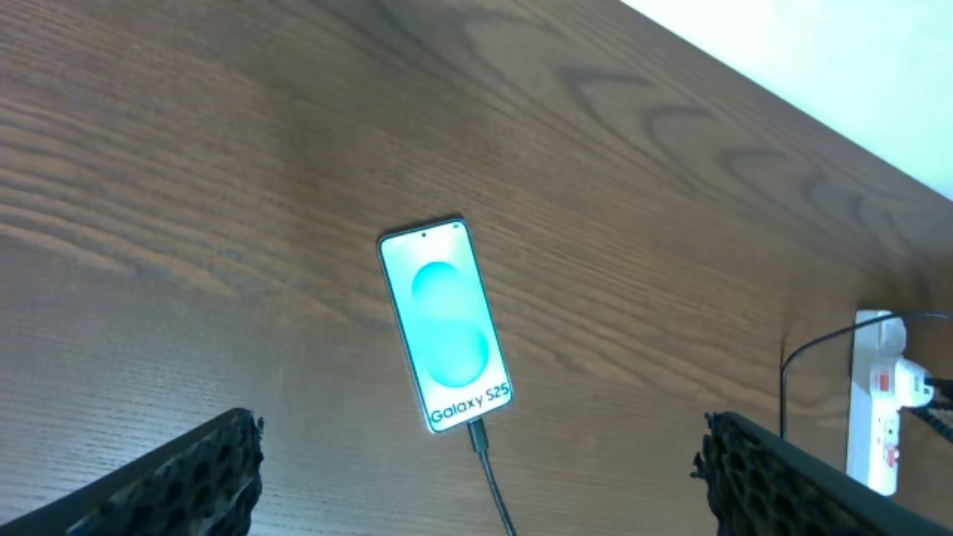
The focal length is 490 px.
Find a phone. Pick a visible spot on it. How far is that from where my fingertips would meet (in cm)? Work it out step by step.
Where the fingertips would meet: pixel (475, 440), depth ≈ 9.5 cm
Phone: pixel (428, 259), depth ≈ 35.3 cm
Forward = object depth − fingertip depth = 35.3 − 9.5 = 25.8 cm
Right of the fingertips ≈ -3.7 cm
Down from the fingertips ≈ -4.0 cm
Straight-line distance = √(forward² + right² + down²) = √(25.8² + (-3.7)² + (-4.0)²) = 26.4 cm
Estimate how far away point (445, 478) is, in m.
0.354
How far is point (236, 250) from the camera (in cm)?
30.9
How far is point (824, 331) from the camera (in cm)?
55.0
